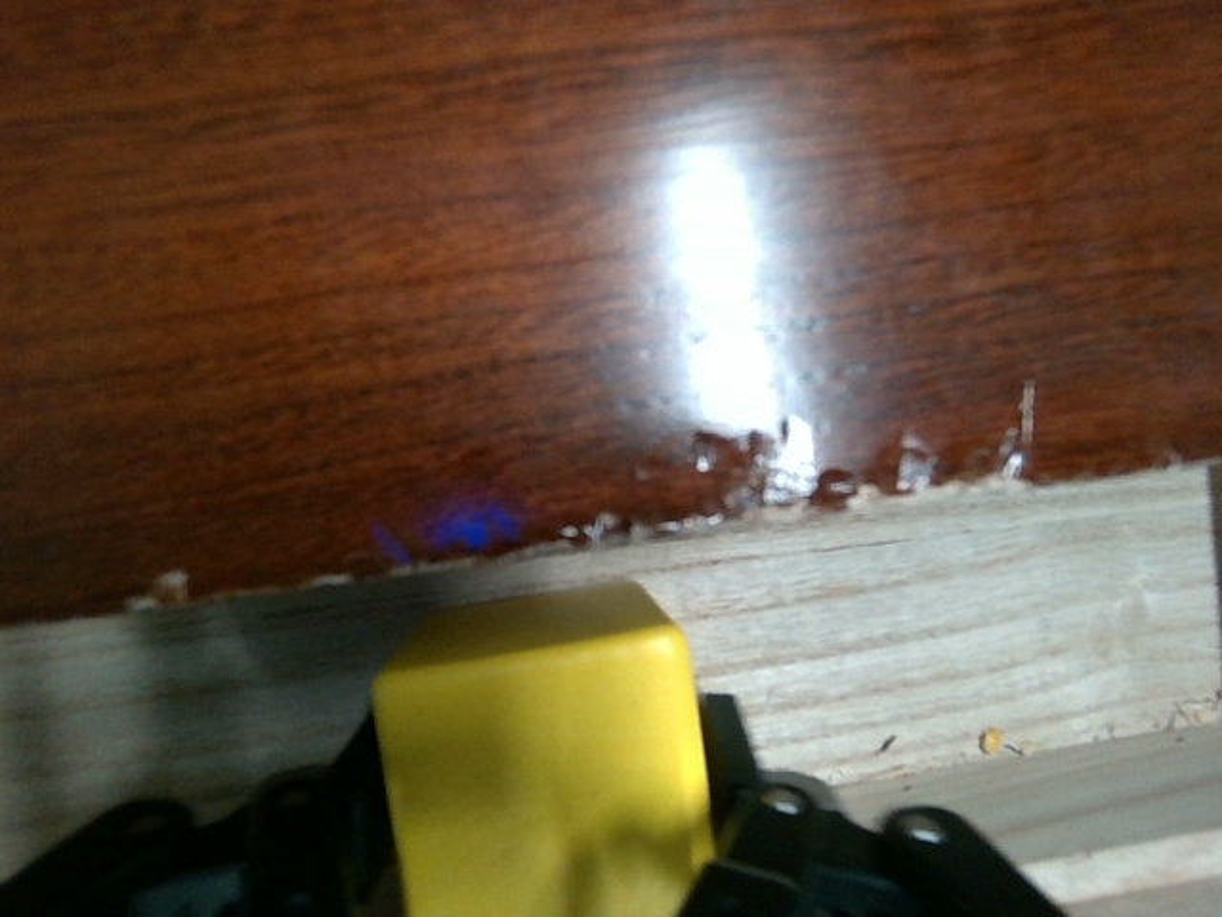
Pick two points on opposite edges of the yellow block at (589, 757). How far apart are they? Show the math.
True size ~ 4.9 cm
Opposite edges: (388, 785), (702, 742)
Apparent size = sqrt((702 - 388)**2 + (785 - 742)**2) = 317 px
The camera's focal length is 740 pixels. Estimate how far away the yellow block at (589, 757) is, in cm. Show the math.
Depth = focal length * true size / apparent size = 740 * 4.9 / 317 = 11.4 cm
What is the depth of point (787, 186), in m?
0.082
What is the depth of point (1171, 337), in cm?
8.7
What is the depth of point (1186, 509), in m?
0.184
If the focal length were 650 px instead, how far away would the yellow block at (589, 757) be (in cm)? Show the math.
Depth = focal length * true size / apparent size = 650 * 4.9 / 317 = 10.0 cm
